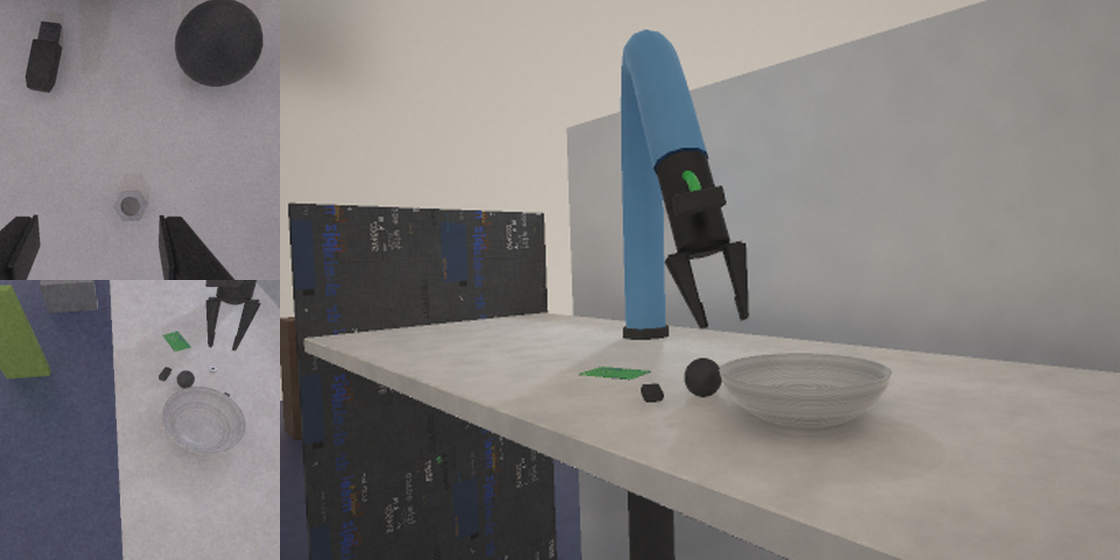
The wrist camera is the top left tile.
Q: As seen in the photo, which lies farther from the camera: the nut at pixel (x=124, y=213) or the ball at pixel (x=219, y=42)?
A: the nut
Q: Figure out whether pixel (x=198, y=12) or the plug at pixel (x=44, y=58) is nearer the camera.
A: pixel (x=198, y=12)
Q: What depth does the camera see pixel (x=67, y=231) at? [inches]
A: about 8.3 inches
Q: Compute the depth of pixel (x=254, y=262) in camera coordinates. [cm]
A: about 19.8 centimetres
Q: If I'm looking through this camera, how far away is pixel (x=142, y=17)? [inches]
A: about 8.5 inches
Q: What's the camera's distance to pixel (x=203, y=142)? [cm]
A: about 20.6 centimetres
